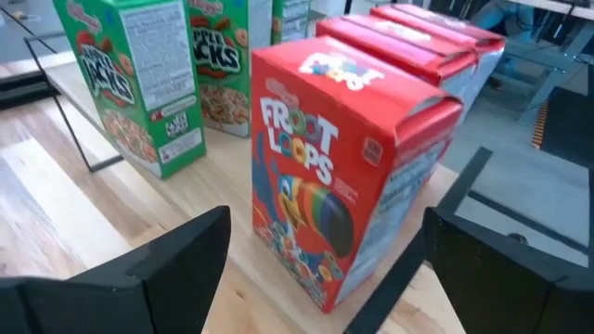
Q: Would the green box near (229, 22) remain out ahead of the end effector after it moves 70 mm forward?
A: Yes
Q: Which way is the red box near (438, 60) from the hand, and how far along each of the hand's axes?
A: Right by 48 mm, then up by 54 mm, then forward by 41 mm
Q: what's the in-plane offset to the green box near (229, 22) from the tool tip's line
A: Left by 61 mm, then up by 78 mm
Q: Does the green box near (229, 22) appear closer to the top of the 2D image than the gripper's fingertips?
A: Yes
